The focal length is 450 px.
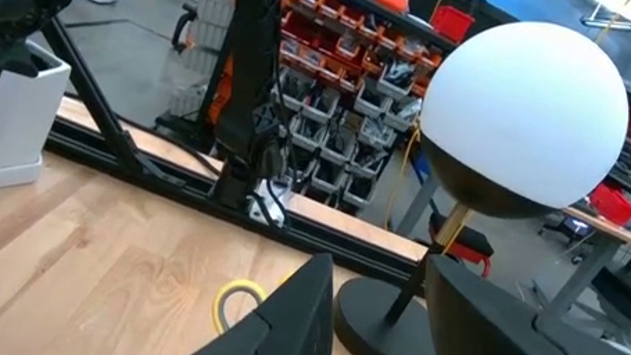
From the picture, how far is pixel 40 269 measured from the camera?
430mm

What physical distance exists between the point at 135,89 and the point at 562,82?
3.240 meters

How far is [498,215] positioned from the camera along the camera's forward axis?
1.452 feet

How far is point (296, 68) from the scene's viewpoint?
7.263 ft

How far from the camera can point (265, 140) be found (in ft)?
1.944

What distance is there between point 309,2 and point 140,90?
168.9 cm

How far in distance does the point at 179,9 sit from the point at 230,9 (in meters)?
2.767

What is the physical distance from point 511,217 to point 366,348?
21.2cm

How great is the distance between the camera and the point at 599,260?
2.699m

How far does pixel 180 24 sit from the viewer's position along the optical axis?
422.0cm

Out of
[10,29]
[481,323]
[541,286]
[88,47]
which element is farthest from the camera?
[88,47]

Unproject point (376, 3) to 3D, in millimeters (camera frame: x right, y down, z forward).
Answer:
(283, -800, 2077)

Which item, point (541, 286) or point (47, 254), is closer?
point (47, 254)

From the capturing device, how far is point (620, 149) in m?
0.400

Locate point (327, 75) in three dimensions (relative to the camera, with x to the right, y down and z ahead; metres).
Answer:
(0.062, -0.489, 2.173)

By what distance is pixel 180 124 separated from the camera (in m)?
2.735

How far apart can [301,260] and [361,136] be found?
5.440 ft

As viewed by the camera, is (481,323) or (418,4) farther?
(418,4)

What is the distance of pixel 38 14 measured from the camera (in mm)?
300

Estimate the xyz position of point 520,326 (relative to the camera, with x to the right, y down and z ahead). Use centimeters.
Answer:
(3.1, 2.3, 6.6)

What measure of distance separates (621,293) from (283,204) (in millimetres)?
2855

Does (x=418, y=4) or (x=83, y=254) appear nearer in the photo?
(x=83, y=254)

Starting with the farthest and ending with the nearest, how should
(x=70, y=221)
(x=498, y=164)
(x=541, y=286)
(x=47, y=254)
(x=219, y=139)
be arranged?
(x=541, y=286) → (x=219, y=139) → (x=70, y=221) → (x=47, y=254) → (x=498, y=164)
